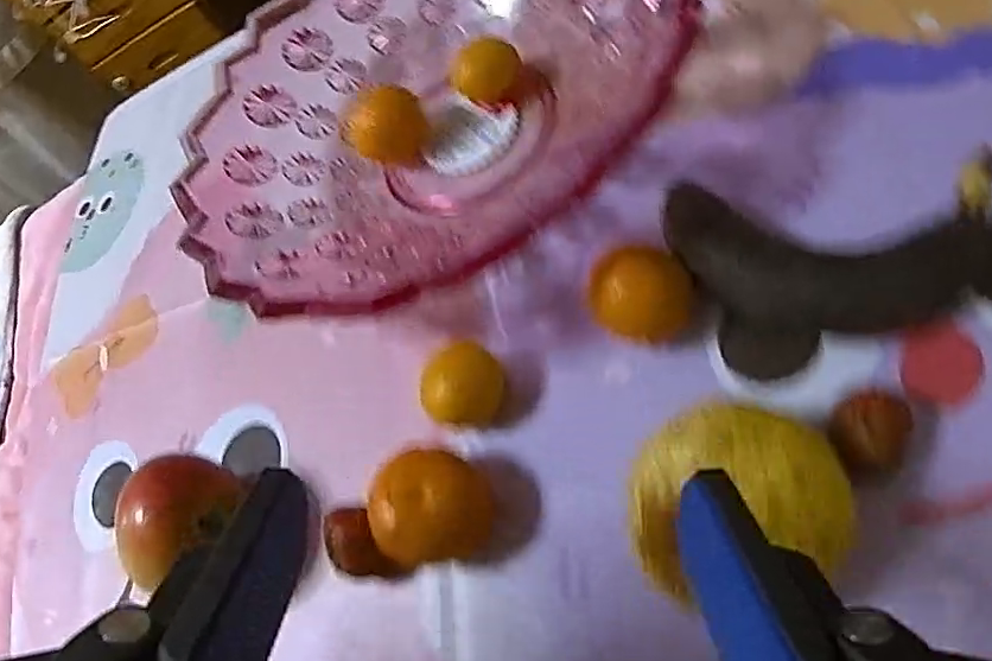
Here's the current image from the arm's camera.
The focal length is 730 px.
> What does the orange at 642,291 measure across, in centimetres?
4.2 cm.
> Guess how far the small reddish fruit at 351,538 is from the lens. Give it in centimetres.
26.5 cm.
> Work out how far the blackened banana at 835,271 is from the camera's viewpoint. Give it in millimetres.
231 mm.
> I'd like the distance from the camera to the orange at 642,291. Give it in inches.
10.0 in.
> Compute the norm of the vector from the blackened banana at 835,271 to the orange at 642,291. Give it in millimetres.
69 mm.
